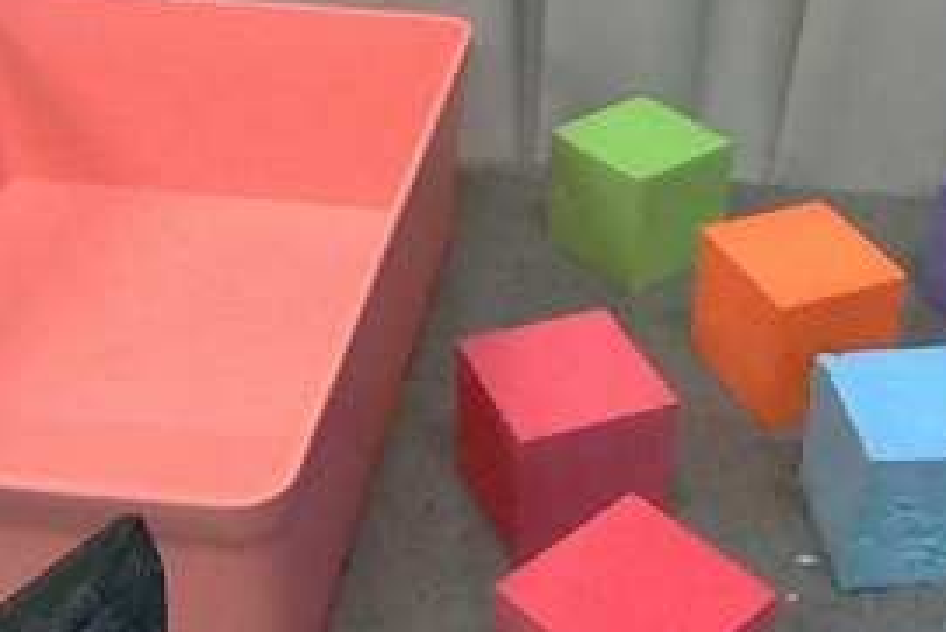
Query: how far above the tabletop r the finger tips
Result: Roughly 27.2 cm
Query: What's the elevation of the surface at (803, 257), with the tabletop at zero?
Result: Roughly 6.1 cm
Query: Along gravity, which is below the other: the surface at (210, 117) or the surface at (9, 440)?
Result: The surface at (9, 440)
